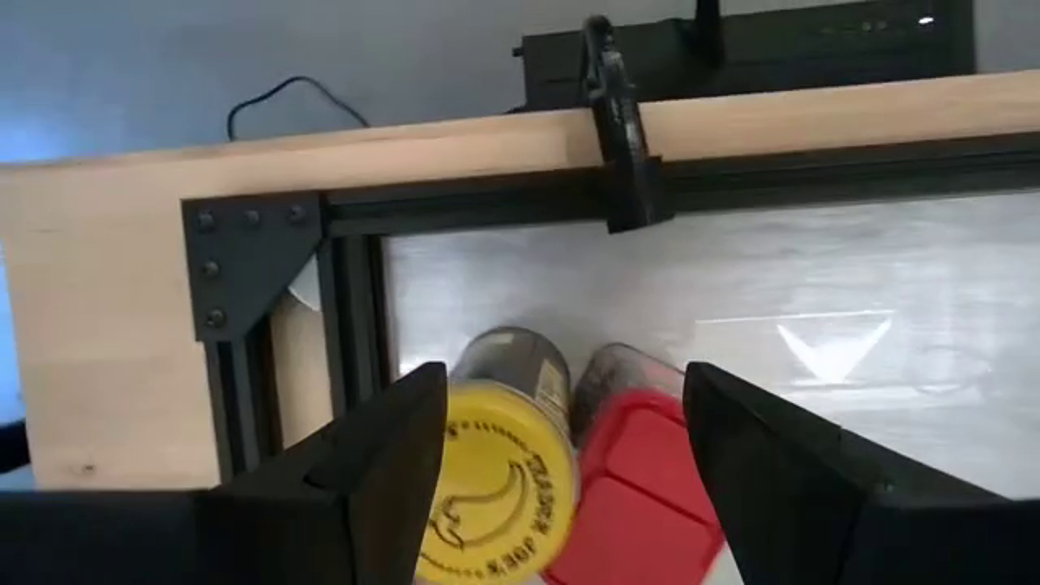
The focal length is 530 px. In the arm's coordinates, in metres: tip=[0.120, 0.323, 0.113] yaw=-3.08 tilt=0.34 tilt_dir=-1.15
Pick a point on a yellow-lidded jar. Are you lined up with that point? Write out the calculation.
Yellow-lidded jar: pixel (491, 481)
Going straight down, the gripper lands at: (581, 331)
Gap right in the image ≈ -0.020 m
Gap up in the image ≈ -0.025 m
Image right, in the arm's axes = (cos(yaw), sin(yaw)) = (cos(-3.08), sin(-3.08)) = (-0.998, -0.062)
Image up, in the arm's axes = (-sin(yaw), cos(yaw)) = (0.062, -0.998)
Move = gap right × image right + gap up × image up = -0.020 × (-0.998, -0.062) + (-0.025) × (0.062, -0.998) = (0.018, 0.026) m
New position = tip + move = (0.120, 0.323) + (0.018, 0.026) = (0.138, 0.349) m
Distance to move = √(0.018² + 0.026²) = 0.032 m
Lined up (within 0.02 m)? 0.032 ≥ 0.02, so no
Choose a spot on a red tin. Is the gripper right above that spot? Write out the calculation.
Red tin: pixel (649, 486)
Going straight down, the gripper lands at: (581, 331)
Gap right in the image ≈ 0.021 m
Gap up in the image ≈ -0.036 m
Image right, in the arm's axes = (cos(yaw), sin(yaw)) = (cos(-3.08), sin(-3.08)) = (-0.998, -0.062)
Image up, in the arm's axes = (-sin(yaw), cos(yaw)) = (0.062, -0.998)
Move = gap right × image right + gap up × image up = 0.021 × (-0.998, -0.062) + (-0.036) × (0.062, -0.998) = (-0.023, 0.035) m
New position = tip + move = (0.120, 0.323) + (-0.023, 0.035) = (0.097, 0.358) m
Distance to move = √((-0.023)² + 0.035²) = 0.042 m
Lined up (within 0.02 m)? 0.042 ≥ 0.02, so no
